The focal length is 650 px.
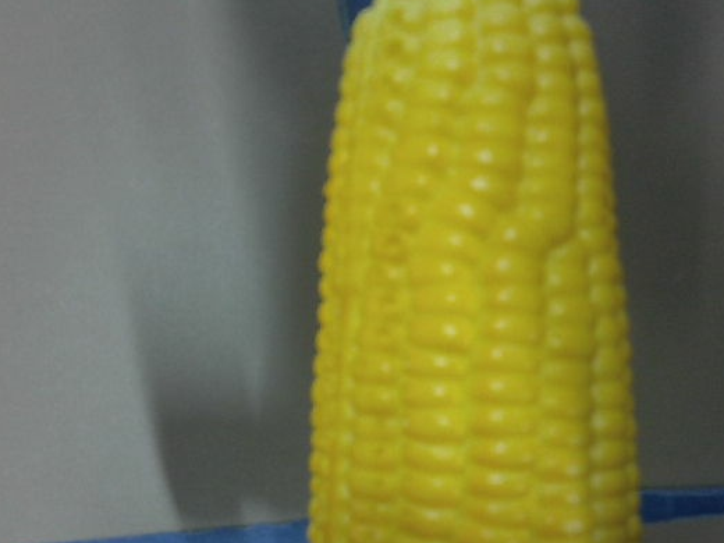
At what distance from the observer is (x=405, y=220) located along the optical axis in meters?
0.094

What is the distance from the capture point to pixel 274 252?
14.4 centimetres

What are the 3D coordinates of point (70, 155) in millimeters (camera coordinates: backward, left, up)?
(-142, 62, 25)

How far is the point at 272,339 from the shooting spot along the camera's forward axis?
147 millimetres

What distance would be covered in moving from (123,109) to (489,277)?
0.300 ft

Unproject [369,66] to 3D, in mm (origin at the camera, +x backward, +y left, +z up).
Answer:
(-100, -1, 31)

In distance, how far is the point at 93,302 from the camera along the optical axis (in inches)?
5.80

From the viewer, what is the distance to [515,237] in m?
0.091

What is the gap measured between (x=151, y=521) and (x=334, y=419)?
8.2 cm

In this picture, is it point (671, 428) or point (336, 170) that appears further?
point (671, 428)

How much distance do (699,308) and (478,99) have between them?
8.3cm

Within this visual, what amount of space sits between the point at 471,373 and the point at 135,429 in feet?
0.310

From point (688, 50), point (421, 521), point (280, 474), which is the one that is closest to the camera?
point (421, 521)

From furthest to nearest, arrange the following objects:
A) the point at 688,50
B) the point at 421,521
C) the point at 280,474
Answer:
the point at 280,474 > the point at 688,50 > the point at 421,521

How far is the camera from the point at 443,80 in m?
0.093

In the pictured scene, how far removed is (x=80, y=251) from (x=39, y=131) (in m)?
0.026

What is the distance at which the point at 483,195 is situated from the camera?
9.1 centimetres

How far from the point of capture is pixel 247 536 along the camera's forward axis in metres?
0.155

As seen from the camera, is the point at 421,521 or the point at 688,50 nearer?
the point at 421,521

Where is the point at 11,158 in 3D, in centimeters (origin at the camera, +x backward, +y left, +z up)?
(-14.3, 7.5, 2.4)

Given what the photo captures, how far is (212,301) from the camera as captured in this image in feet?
0.479

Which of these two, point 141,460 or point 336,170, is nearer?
point 336,170

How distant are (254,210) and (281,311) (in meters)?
0.023
